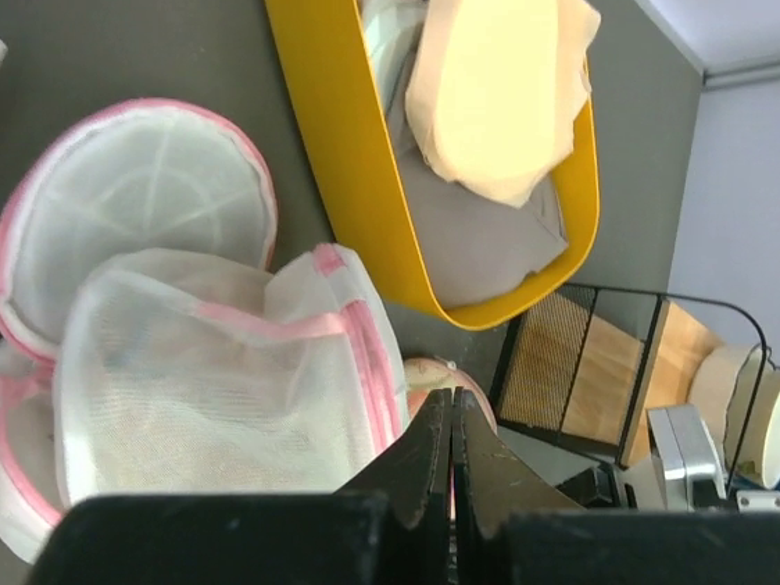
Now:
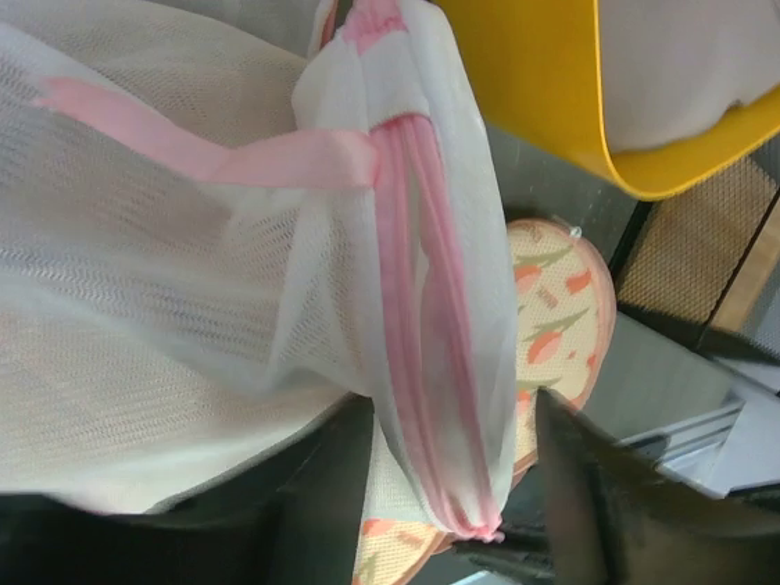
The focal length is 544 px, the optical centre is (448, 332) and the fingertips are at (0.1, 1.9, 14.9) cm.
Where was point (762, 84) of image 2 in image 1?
[544, 260]
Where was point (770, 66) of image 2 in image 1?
[546, 251]
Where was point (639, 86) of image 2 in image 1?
[459, 269]
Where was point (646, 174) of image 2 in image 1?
[474, 317]
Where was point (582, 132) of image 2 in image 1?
[424, 297]
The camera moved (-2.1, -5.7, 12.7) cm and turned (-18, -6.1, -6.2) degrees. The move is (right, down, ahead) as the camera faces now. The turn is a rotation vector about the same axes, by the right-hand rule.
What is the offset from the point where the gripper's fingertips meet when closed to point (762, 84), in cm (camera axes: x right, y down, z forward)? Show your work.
Match in image 1: (544, 260)
Lens distortion: small
With the camera's turn undone = (544, 260) rotated by (18, 6.1, 6.2) degrees = (636, 84)
Disparity in x = 636 - 762 = -126 px
Pixels from centre = 636 - 448 = 188 px
Depth = (focal length * move right - pixels from centre * move ahead) / disparity = (544 * (-2.1) - 188 * 12.7) / (-126) = (-1142.4 - 2387.6) / (-126) = -3530 / (-126) = 28.0 cm
Right of the camera: about 16.4 cm
Down from the camera: about -13.0 cm
Offset = (right, down, depth) - fingertips = (16.4, -13.0, 28.0) - (0.1, 1.9, 14.9) = (16.3, -14.9, 13.1) cm
Between the fingers? no
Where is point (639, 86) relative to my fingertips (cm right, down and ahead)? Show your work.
Match in image 1: (459, 269)
Lens distortion: small
With the camera's turn undone = (459, 269) rotated by (18, 6.1, 6.2) degrees = (539, 87)
Disparity in x = 539 - 639 = -100 px
Pixels from centre = 539 - 448 = 91 px
Depth = (focal length * move right - pixels from centre * move ahead) / disparity = (544 * (-2.1) - 91 * 12.7) / (-100) = (-1142.4 - 1155.7) / (-100) = -2298.1 / (-100) = 23.0 cm
Right of the camera = (x - centre x) * depth / focal length = (639 - 448) * 23.0 / 544 = 8.1 cm
Down from the camera = (y - centre y) * depth / focal length = (86 - 332) * 23.0 / 544 = -10.4 cm
Offset = (right, down, depth) - fingertips = (8.1, -10.4, 23.0) - (0.1, 1.9, 14.9) = (8.0, -12.3, 8.1) cm
Between the fingers? no
